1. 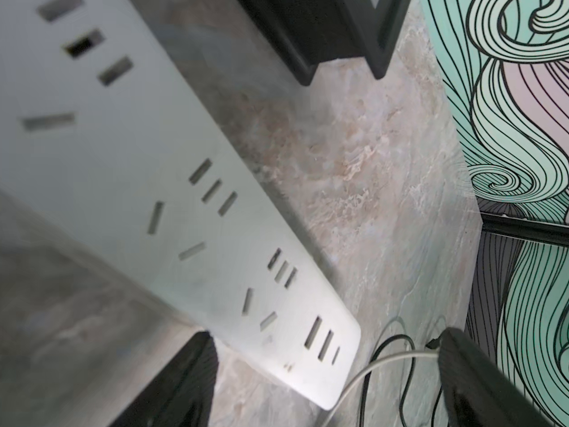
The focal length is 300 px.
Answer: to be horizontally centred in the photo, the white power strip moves right.
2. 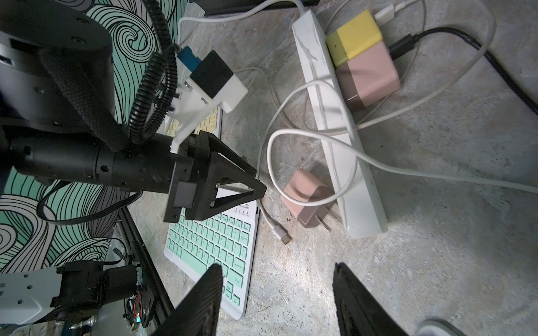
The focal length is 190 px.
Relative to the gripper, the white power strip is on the right.
